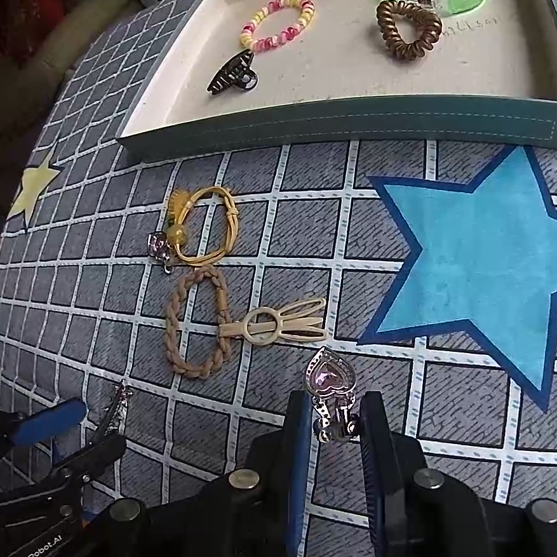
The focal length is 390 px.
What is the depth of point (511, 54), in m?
0.183
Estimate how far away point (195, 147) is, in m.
0.235
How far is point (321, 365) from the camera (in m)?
0.140
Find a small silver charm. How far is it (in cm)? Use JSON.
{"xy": [330, 382], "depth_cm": 13.6}
